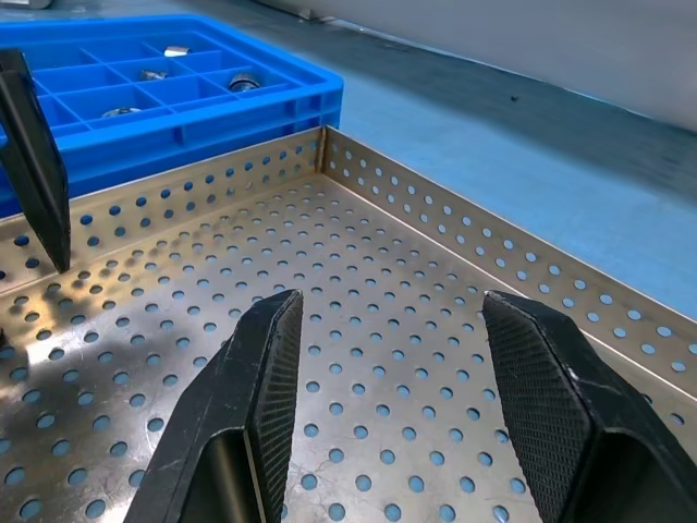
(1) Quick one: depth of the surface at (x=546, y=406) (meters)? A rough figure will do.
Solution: approx. 0.07 m
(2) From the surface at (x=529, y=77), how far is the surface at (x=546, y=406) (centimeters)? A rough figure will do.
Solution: approx. 67 cm
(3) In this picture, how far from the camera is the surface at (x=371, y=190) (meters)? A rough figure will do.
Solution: approx. 0.31 m
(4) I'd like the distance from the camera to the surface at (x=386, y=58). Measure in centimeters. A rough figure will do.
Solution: approx. 61 cm
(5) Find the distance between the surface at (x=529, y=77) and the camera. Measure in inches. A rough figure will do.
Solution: approx. 24 in
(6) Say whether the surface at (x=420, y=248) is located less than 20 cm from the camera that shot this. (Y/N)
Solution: N
